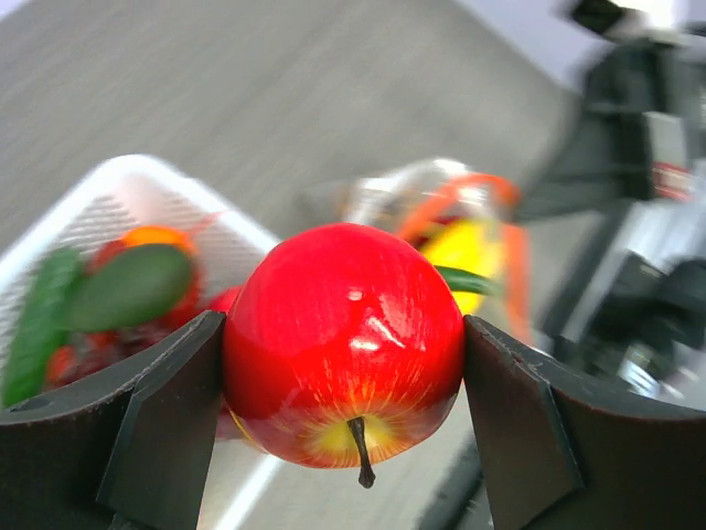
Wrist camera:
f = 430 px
**Question:** i wonder if the glossy red round fruit is wider than 0.06 metres
**Answer:** Yes.

